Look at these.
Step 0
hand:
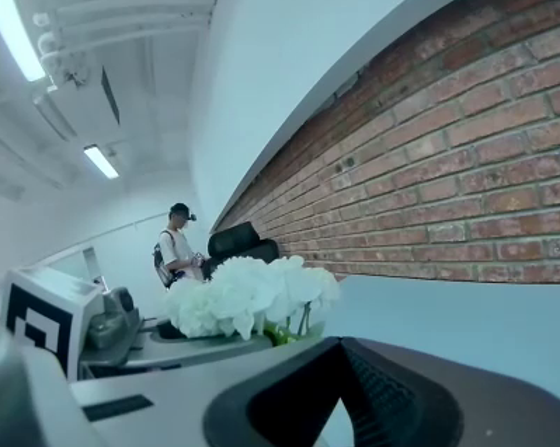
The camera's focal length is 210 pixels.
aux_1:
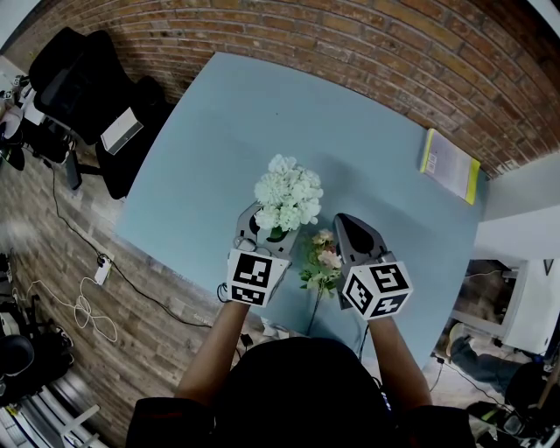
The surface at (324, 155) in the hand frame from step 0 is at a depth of 82.7 centimetres.
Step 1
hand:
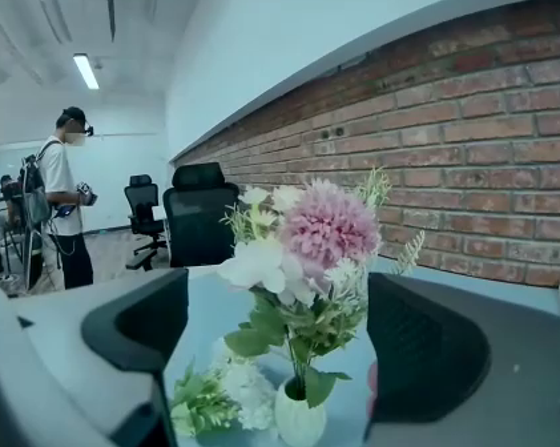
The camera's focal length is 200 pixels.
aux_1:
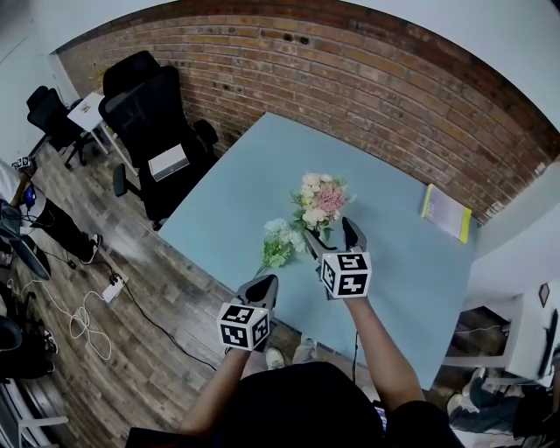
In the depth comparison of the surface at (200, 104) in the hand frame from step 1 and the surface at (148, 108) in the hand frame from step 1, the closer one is the surface at (200, 104) in the hand frame from step 1.
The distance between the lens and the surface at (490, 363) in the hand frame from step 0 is 17.6 centimetres.
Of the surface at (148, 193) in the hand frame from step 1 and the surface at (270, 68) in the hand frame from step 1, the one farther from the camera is the surface at (148, 193) in the hand frame from step 1.
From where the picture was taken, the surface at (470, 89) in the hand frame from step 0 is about 29.7 centimetres away.
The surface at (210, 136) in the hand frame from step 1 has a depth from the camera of 168.1 centimetres.
